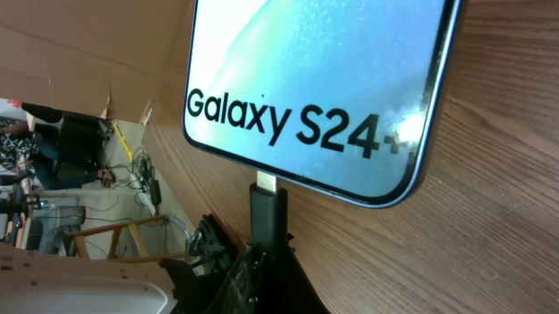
point (49, 46) or point (325, 292) in front:
point (325, 292)
point (94, 207) depth (from camera):
3519 millimetres
distance from camera to point (57, 222):
3112 millimetres
farthest of point (514, 277) and point (56, 131):
point (56, 131)
